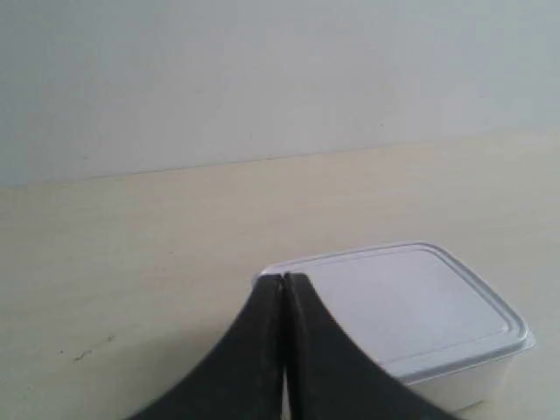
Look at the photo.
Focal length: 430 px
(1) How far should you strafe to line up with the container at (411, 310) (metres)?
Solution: 0.096m to the right, approximately.
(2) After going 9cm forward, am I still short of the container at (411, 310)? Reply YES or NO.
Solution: YES
